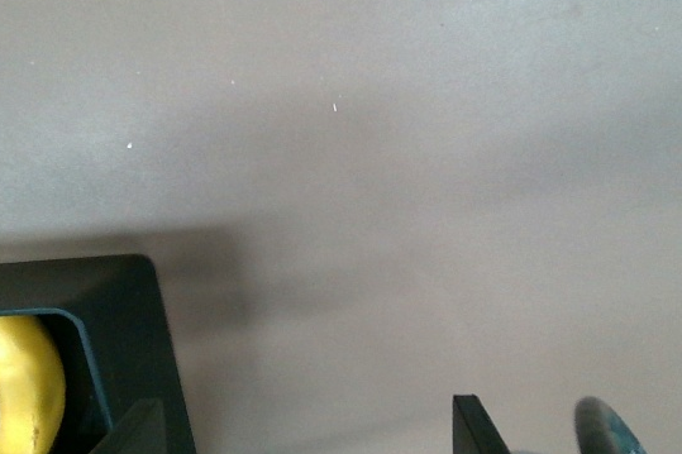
lateral correction for the banana at (15,344) = left
forward distance from the jaw tips along the tool axis to the banana at (15,344) = 15cm
